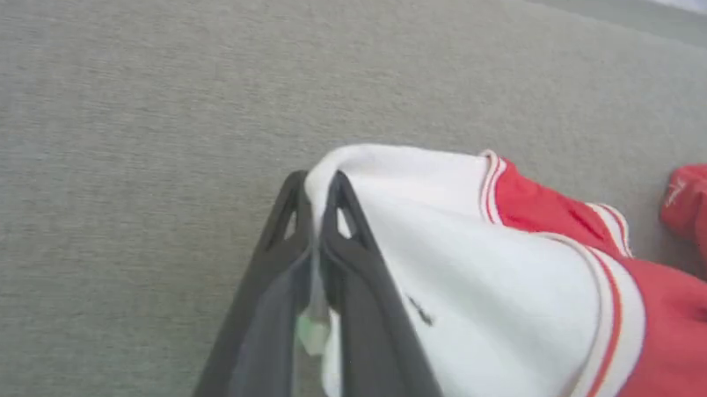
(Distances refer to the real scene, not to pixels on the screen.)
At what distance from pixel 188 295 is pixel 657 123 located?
33.9 cm

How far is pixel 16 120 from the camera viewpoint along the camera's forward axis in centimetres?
16.0

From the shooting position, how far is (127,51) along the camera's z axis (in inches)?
7.35

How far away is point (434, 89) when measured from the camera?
251mm

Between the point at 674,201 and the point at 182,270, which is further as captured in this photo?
the point at 674,201

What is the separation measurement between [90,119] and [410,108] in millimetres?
161

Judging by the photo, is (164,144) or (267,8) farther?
(267,8)

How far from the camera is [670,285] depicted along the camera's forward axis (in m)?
0.195

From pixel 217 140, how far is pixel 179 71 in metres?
0.041

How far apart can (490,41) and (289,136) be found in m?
0.166

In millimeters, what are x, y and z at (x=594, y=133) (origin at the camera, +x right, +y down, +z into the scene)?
(156, -44, 293)

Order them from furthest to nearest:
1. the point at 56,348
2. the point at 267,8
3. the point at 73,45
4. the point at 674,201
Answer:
the point at 674,201, the point at 267,8, the point at 73,45, the point at 56,348

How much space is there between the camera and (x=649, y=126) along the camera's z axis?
322 mm

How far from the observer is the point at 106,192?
0.541 feet

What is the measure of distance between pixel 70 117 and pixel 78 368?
101 mm

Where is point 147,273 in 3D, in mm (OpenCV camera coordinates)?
(-80, 30, 162)

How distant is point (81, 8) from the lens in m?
0.185

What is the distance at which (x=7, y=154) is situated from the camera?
155 millimetres

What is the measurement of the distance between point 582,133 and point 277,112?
20.1 centimetres

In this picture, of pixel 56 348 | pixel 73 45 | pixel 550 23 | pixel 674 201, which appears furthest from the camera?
pixel 550 23

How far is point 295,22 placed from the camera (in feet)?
0.758

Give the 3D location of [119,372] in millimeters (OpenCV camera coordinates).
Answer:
(-84, 63, 150)

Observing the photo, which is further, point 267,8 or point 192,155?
point 267,8
